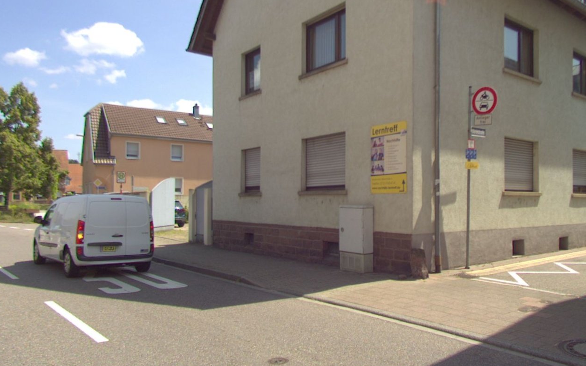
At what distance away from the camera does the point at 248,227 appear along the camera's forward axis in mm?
14019

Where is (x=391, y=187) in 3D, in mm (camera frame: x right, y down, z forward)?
(1998, 88, 9296)

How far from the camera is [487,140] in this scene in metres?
9.82

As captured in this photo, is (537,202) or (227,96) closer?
(537,202)

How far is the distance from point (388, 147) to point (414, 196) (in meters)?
1.17

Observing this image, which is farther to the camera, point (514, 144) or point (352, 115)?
point (514, 144)

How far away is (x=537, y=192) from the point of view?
37.5 feet

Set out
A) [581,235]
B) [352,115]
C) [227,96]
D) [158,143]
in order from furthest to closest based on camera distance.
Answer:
1. [158,143]
2. [227,96]
3. [581,235]
4. [352,115]

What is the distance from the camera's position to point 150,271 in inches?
419

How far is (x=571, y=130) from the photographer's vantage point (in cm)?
1279

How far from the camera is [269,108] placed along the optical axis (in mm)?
13172

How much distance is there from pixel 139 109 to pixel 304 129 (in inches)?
1347

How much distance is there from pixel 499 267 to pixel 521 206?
95.3 inches

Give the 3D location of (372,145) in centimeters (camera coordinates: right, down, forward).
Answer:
(170, -76, 976)

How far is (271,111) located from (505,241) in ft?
22.7

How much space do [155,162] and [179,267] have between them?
28903 mm

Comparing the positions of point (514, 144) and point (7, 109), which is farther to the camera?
point (7, 109)

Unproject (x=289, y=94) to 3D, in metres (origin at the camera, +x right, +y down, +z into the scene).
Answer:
(-0.09, -2.28, 12.43)

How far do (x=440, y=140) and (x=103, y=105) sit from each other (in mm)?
37832

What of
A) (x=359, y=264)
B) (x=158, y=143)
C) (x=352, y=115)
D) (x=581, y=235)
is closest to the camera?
(x=359, y=264)

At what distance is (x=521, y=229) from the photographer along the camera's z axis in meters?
11.0

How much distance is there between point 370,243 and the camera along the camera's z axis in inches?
373

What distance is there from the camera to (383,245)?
30.7ft
